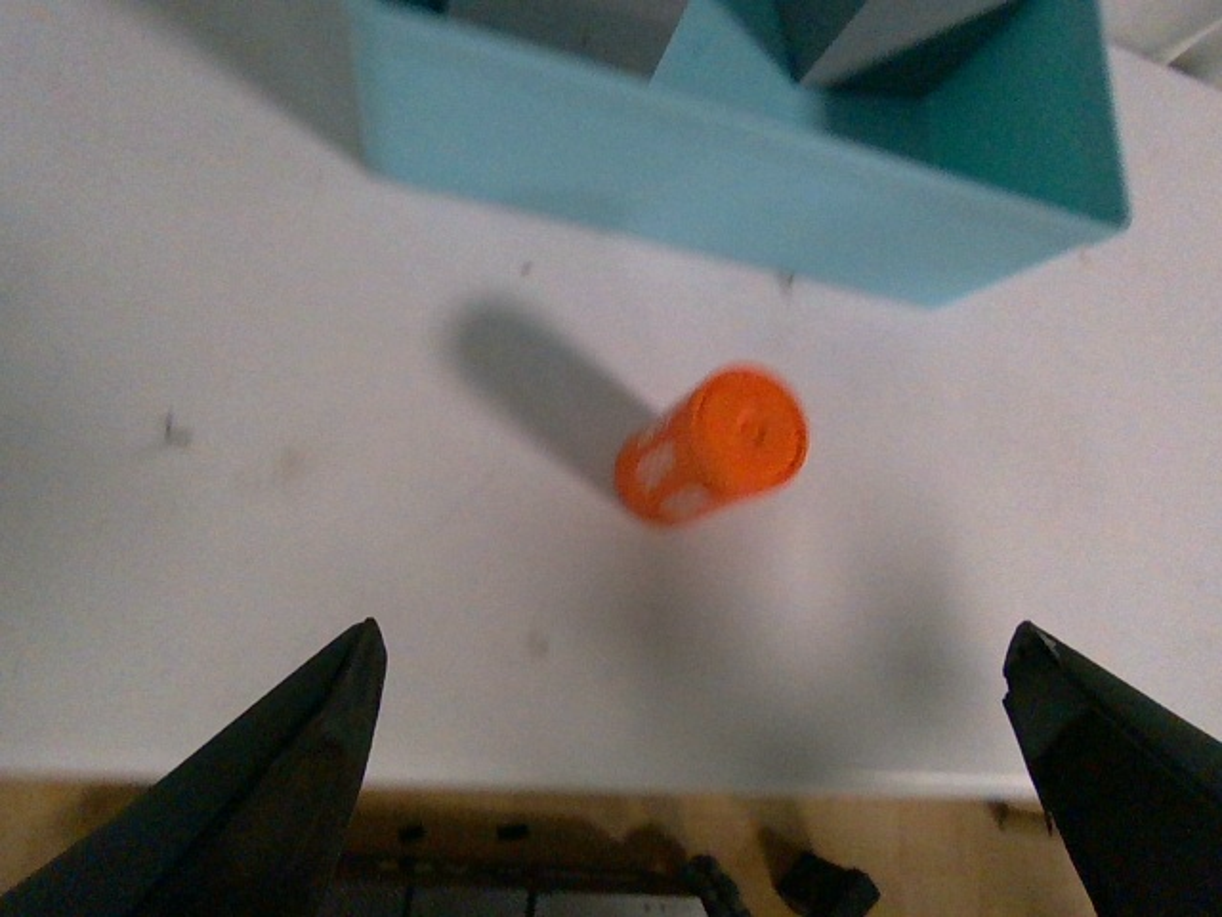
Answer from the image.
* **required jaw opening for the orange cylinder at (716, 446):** 4 centimeters
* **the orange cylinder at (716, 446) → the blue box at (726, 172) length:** 12 centimeters
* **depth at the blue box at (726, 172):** 29 centimeters
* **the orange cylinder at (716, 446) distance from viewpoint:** 25 centimeters
